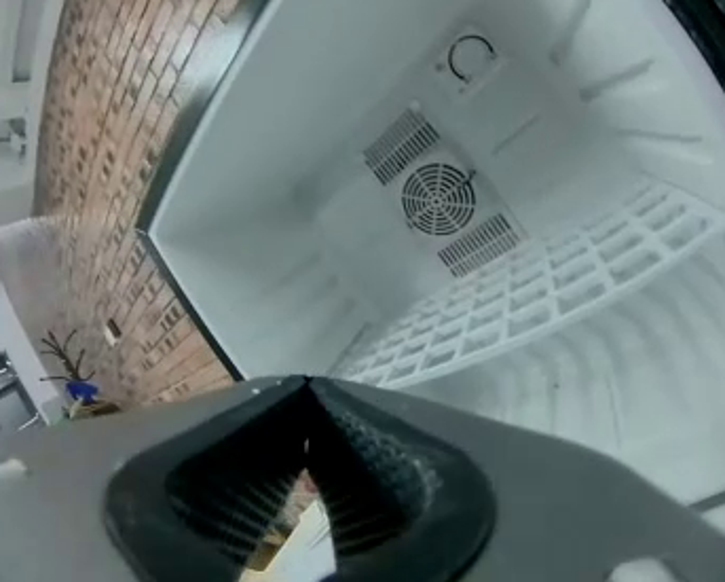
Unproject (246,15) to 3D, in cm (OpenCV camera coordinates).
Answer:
(-6.3, -15.6, 13.3)

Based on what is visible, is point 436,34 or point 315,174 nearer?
point 436,34

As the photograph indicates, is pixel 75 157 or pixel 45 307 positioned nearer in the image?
pixel 75 157

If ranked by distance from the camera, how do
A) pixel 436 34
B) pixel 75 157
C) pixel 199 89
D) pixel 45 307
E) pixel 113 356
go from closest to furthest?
pixel 199 89 → pixel 436 34 → pixel 75 157 → pixel 113 356 → pixel 45 307

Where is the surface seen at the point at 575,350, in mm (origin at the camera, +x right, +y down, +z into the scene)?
(244, 75, 351)

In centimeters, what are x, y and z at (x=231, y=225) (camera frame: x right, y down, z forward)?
(-15.2, -7.4, 34.7)

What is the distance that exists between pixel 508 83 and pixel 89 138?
1266mm

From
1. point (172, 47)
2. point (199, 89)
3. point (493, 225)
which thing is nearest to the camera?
point (199, 89)

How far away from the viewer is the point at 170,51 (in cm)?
53.0

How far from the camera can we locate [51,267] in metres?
1.536

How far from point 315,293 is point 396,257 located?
0.111 m

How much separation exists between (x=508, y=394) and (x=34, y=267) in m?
3.150

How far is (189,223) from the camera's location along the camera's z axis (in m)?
0.292

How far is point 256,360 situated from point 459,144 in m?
0.304

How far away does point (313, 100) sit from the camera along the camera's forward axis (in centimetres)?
24.0

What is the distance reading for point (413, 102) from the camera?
0.308 metres

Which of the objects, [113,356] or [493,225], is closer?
[493,225]

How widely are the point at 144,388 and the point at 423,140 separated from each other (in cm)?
178.4

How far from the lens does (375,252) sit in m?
0.418

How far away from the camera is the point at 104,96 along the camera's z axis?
677 mm

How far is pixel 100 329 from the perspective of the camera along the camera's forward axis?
4.771 ft

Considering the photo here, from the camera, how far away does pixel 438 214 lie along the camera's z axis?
358mm
